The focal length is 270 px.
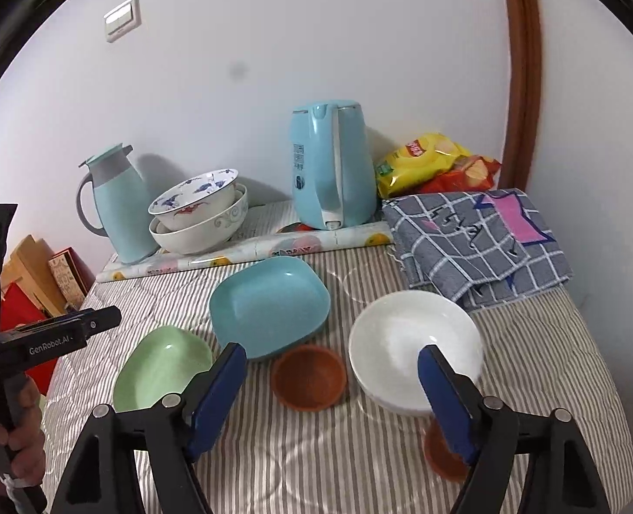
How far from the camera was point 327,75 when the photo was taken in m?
0.41

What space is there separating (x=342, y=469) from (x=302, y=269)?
0.807 ft

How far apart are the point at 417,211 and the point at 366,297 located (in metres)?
0.14

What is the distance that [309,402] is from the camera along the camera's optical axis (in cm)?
22.6

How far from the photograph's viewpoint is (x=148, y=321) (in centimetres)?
35.2

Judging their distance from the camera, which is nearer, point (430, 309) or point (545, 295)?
point (430, 309)

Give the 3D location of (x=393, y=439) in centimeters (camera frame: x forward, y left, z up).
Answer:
(19.6, -7.0, -16.7)

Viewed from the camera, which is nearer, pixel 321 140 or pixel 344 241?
pixel 321 140

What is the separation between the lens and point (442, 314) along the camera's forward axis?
24.0 centimetres

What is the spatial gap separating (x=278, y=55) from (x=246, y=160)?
226mm

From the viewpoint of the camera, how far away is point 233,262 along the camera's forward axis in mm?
411

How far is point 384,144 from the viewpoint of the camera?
50.0cm

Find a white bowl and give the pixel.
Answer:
(414, 350)

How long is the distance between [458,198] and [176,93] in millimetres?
551

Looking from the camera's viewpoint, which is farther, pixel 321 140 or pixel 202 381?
pixel 321 140

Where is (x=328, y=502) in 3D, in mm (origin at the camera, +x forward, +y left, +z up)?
(158, -7, -211)

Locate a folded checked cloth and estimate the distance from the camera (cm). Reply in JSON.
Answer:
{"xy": [479, 242], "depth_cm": 32.5}

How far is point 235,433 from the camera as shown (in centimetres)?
21.8

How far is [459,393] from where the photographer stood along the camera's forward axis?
0.07 metres
